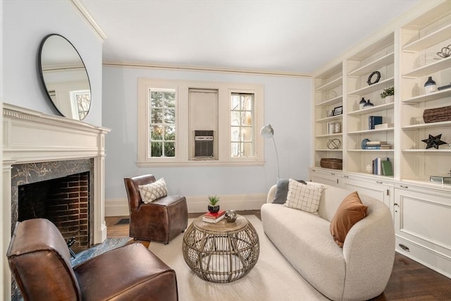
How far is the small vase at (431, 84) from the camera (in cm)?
237.7
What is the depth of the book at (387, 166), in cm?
288.7
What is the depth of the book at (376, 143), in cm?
301.5
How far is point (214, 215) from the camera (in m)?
2.238
